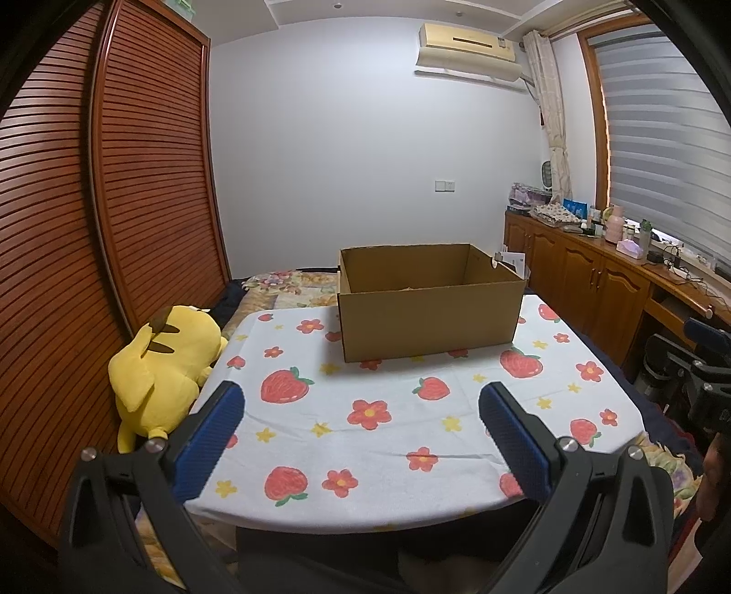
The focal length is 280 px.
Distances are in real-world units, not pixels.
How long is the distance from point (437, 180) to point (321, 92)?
1.16 metres

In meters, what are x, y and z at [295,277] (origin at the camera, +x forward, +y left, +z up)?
(1.466, 0.359, 0.137)

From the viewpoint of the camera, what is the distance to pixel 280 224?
214.1 cm

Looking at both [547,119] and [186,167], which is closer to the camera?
[186,167]

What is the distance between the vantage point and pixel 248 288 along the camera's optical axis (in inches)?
51.20

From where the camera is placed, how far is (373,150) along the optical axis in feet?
6.32

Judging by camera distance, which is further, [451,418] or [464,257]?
[464,257]

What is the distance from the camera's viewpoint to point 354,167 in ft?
6.50

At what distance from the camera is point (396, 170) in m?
2.01

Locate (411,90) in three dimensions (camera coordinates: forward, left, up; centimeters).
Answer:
(170.4, -37.8, 165.4)

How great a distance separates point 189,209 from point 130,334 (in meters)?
0.58

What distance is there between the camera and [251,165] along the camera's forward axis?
190.4cm

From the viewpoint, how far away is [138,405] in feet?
1.46

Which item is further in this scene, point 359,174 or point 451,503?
point 359,174

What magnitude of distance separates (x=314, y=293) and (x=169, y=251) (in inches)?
28.13

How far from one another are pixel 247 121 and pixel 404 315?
86.10 inches

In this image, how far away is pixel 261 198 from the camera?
2035mm
